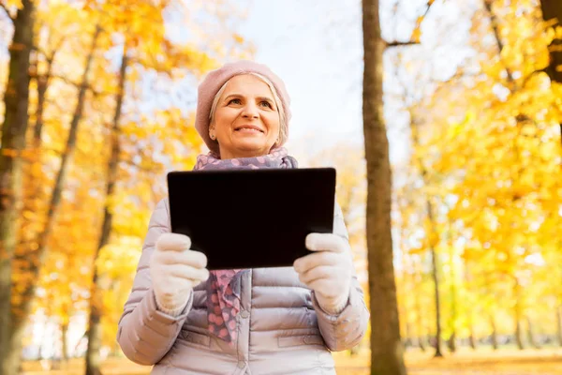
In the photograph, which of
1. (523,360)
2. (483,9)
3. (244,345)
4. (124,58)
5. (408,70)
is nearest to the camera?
(244,345)

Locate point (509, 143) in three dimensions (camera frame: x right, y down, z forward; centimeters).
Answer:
(284, -54, 605)

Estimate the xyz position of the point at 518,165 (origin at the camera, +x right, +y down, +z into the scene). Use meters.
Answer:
(2.95, -0.27, 6.04)

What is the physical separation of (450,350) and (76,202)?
2221 centimetres

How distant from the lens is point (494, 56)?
343 inches

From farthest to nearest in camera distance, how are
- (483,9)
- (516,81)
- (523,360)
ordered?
(523,360) > (483,9) > (516,81)

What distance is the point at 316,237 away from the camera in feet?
5.17

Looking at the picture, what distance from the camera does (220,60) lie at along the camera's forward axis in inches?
361

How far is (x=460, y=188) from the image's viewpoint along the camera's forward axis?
237 inches

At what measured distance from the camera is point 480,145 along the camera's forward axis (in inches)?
249

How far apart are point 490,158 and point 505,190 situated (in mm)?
642

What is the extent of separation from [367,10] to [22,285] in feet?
25.7

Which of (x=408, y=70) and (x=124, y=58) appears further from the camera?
(x=408, y=70)

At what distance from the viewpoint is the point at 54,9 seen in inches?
456

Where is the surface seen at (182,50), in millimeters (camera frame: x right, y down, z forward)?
(-1502, -2086, 7387)

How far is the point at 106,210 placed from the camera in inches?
472

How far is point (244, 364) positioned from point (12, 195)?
533cm

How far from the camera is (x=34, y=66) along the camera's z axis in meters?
7.22

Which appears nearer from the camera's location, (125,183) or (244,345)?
(244,345)

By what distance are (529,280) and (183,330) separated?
19.3 metres

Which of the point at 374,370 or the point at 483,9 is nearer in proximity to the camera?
the point at 374,370

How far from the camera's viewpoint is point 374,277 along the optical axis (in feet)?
21.4

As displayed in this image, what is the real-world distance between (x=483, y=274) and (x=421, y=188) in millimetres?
2726
